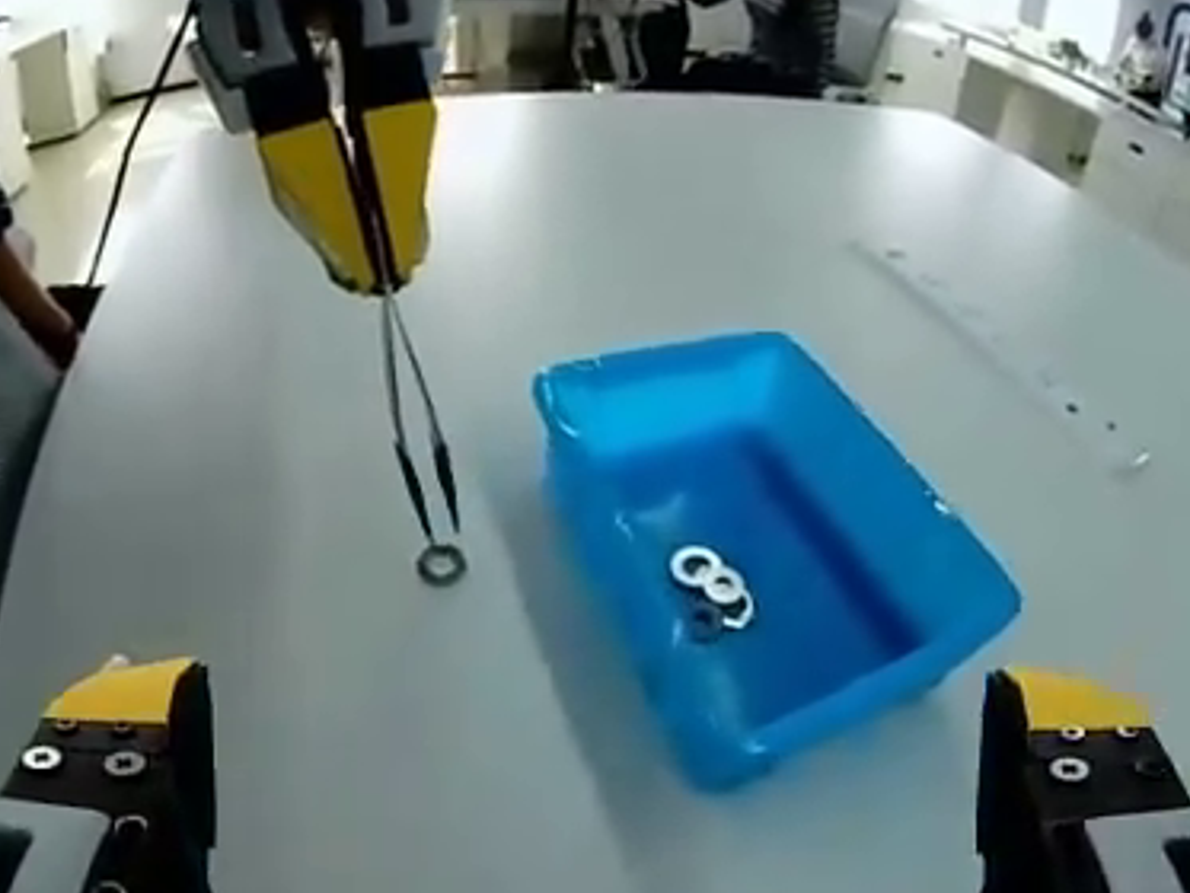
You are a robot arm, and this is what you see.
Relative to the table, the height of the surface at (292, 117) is 16.6 centimetres.
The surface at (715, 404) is 2.1 centimetres above the table.
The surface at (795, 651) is 0.0 centimetres above the table.
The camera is 21.3 centimetres above the table.
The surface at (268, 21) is 18.9 centimetres above the table.
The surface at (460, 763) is 0.0 centimetres above the table.
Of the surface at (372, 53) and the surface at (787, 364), the surface at (787, 364) is lower.
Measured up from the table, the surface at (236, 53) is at 18.2 centimetres.
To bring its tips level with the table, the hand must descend 8.8 centimetres.
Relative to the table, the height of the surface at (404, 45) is 17.9 centimetres.
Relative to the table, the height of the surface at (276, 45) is 18.3 centimetres.
